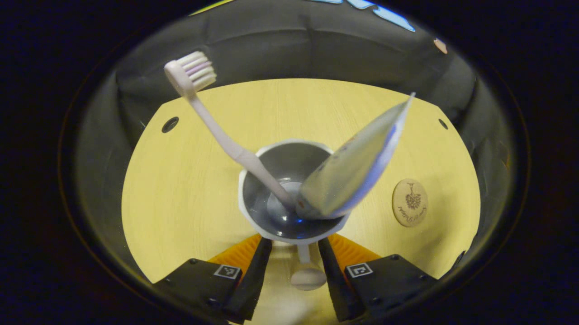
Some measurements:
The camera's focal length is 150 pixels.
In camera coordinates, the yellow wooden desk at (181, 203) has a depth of 180 millimeters.
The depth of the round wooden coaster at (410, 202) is 182 millimeters.
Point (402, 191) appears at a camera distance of 193 millimeters.
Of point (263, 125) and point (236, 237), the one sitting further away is point (263, 125).
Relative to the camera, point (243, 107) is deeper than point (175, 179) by 78 millimeters.
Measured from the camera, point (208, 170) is 207 millimeters away.
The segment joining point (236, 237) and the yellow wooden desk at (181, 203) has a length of 115 millimeters.
